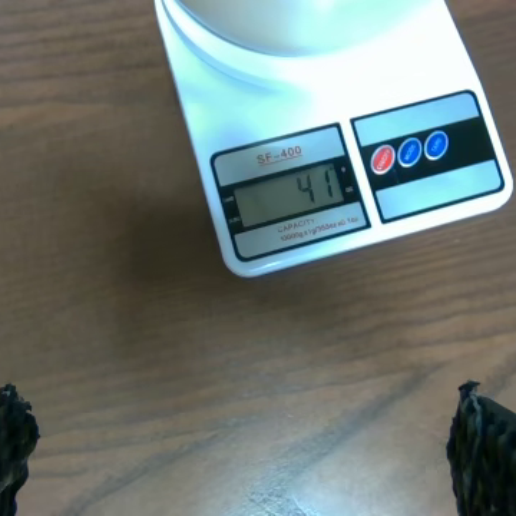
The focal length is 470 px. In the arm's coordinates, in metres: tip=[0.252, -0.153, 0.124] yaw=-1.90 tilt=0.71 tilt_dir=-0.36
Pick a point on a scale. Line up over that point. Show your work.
Scale: at (349, 149)
Going straight down, the gripper lands at: (236, 398)
Gap right in the image ≈ 0.053 m
Gap up in the image ≈ 0.120 m
Image right, in the arm's axes = (cos(yaw), sin(yaw)) = (cos(-1.90), sin(-1.90)) = (-0.323, -0.946)
Image up, in the arm's axes = (-sin(yaw), cos(yaw)) = (0.946, -0.323)
Move = gap right * image right + gap up * image up = 0.053 * (-0.323, -0.946) + 0.120 * (0.946, -0.323) = (0.096, -0.089) m
New position = tip + move = (0.252, -0.153) + (0.096, -0.089) = (0.348, -0.242) m
Length of the move = sqrt(0.096^2 + (-0.089)^2) = 0.131 m
Lined up before the move (within 0.02 m)? 0.131 >= 0.02, so no
